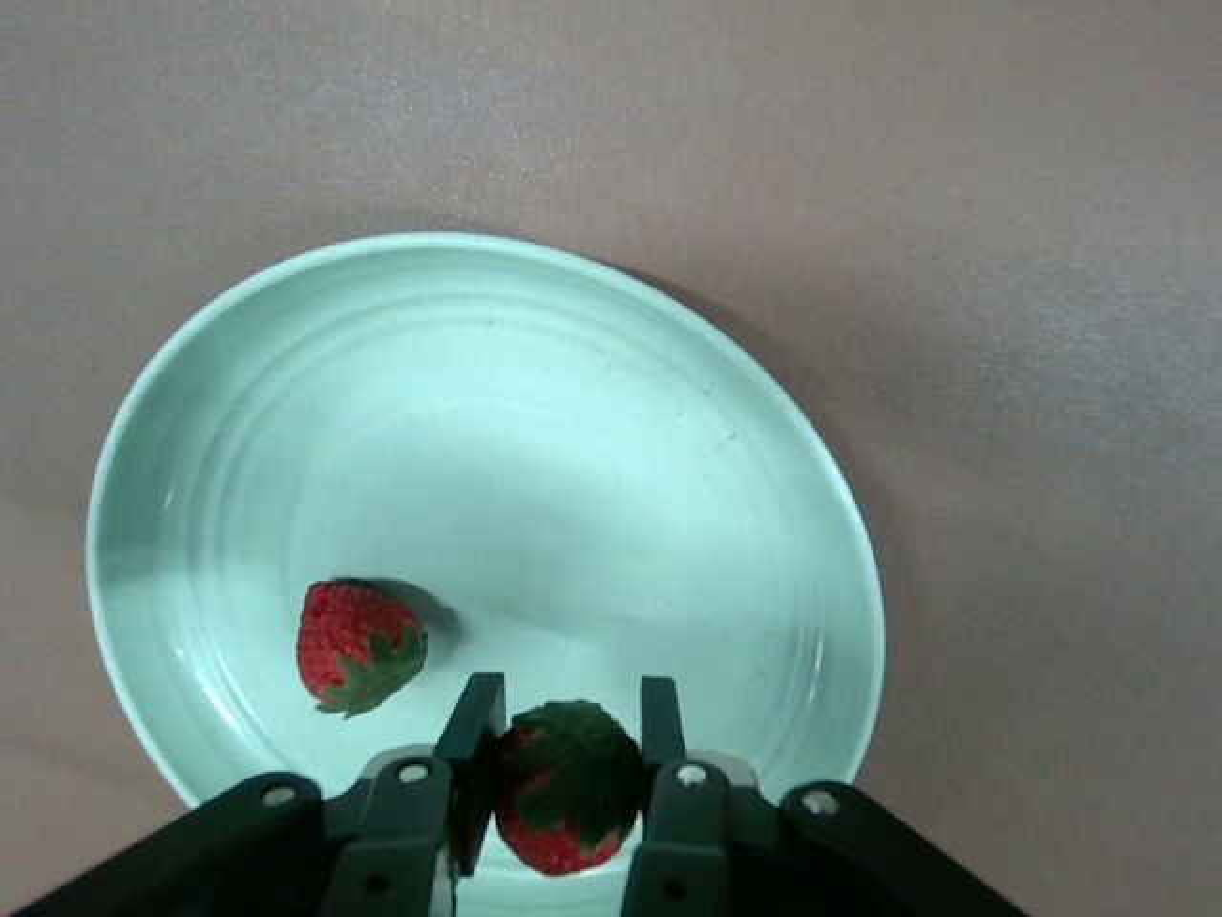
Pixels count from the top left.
**Question:** What gripper opening do I need for the red strawberry at 363,644?
1: 0.7 in
2: 0.2 in
3: 1.2 in
4: 0.4 in
**Answer:** 3: 1.2 in

